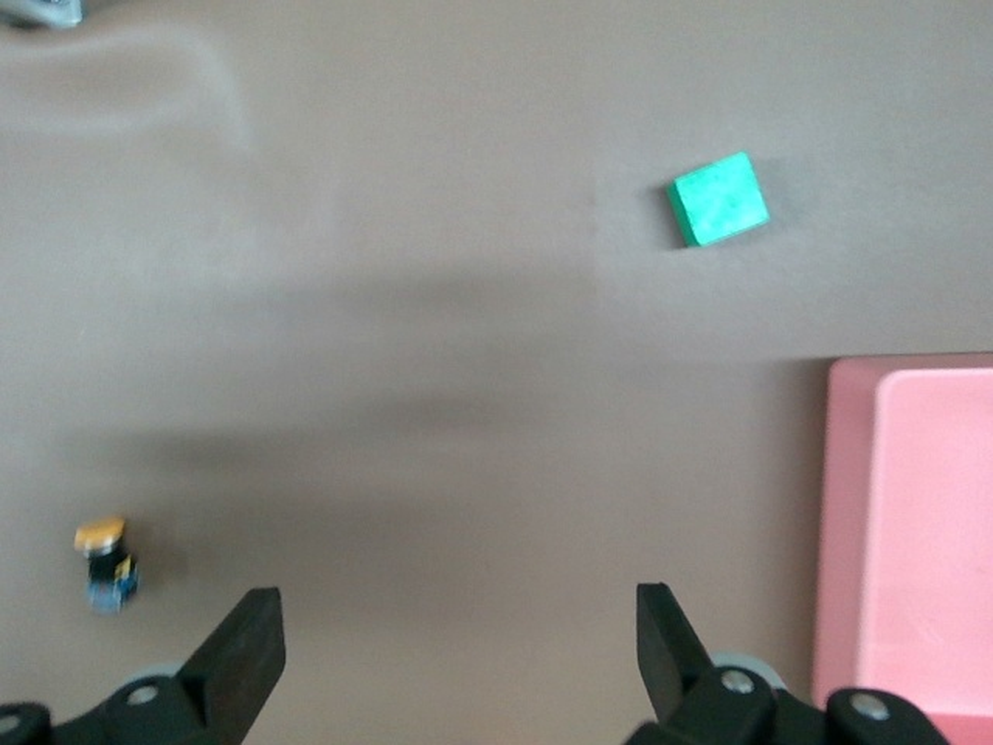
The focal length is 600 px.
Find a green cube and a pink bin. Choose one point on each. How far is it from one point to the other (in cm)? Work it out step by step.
Green cube: at (719, 202), depth ≈ 39.8 cm
Pink bin: at (905, 590), depth ≈ 48.4 cm
Offset across the image ≈ 34.4 cm
Depth offset = 48.4 - 39.8 = 8.6 cm
Distance = √(offset across the image² + depth offset²) = √(34.4² + 8.6²) = 35.5 cm
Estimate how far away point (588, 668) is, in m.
0.538
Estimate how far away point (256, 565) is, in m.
0.568
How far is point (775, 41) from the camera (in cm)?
41.8
